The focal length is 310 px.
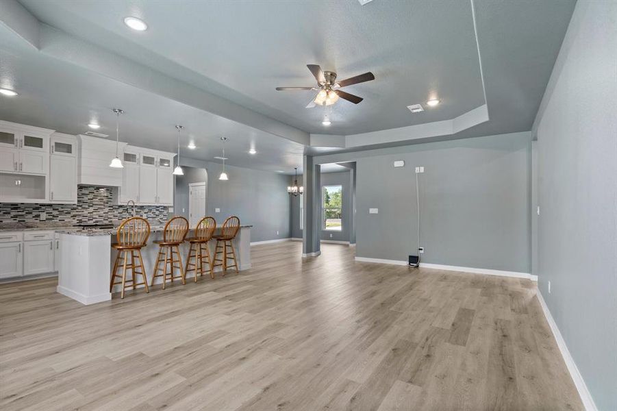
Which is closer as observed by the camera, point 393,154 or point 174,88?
point 174,88

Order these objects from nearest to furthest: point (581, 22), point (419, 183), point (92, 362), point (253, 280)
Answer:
1. point (581, 22)
2. point (92, 362)
3. point (253, 280)
4. point (419, 183)

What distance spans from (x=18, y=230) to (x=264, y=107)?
438cm

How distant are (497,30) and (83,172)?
680 cm

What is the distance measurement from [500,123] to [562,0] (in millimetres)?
3242

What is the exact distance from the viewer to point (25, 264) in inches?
197

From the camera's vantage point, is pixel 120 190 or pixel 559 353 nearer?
pixel 559 353

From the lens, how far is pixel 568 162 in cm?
239

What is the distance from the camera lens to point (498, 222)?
564cm

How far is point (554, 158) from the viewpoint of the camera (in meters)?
3.00

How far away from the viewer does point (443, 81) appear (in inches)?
156

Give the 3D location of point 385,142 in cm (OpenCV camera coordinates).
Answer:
(160, -131, 641)

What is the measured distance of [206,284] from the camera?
4.79m

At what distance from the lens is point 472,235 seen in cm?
588

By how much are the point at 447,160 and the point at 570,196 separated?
13.1 ft

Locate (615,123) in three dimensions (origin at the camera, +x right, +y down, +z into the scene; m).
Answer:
(1.41, -0.37, 1.42)

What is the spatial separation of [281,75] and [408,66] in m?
1.51

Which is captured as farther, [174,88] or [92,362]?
[174,88]

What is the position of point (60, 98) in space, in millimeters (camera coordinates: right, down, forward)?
(-3149, -1361, 3930)

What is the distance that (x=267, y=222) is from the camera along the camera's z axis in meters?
11.2

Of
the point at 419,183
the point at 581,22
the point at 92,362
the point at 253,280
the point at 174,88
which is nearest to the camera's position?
the point at 581,22

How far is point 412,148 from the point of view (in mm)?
6516

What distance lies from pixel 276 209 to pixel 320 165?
13.2 feet
